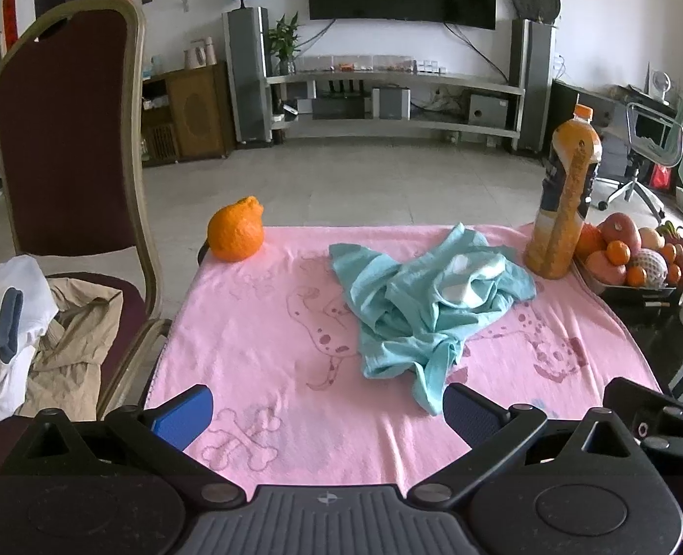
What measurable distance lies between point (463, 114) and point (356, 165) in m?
0.880

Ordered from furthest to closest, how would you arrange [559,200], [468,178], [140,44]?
[468,178] > [559,200] > [140,44]

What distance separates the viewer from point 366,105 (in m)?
2.100

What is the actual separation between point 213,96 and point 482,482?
7.429 ft

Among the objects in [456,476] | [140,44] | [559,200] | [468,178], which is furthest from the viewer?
[468,178]

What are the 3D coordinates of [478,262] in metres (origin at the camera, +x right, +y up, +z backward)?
(0.193, 0.023, -0.488)

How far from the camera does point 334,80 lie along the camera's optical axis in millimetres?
2056

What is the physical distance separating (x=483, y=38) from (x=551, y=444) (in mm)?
2565

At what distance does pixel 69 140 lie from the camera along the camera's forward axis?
1.368 feet

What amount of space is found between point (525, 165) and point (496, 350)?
2.048 metres

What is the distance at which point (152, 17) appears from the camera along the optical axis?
1.754m

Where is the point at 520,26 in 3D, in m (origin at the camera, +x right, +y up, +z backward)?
(1.137, 1.604, -1.690)

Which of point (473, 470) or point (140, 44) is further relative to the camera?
point (140, 44)

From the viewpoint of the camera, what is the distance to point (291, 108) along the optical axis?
2.134 meters

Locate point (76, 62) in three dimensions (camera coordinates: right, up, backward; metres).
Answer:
(-0.390, 0.334, -0.365)

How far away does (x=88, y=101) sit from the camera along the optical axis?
1.296 ft

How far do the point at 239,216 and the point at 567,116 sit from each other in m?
2.218

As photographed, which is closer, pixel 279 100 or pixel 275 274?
pixel 275 274

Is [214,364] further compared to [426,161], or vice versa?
[426,161]

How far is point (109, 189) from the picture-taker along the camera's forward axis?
0.453 meters

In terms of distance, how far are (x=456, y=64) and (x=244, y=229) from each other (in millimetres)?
2155

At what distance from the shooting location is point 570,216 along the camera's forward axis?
1.542 feet

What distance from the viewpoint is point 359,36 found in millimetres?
1923
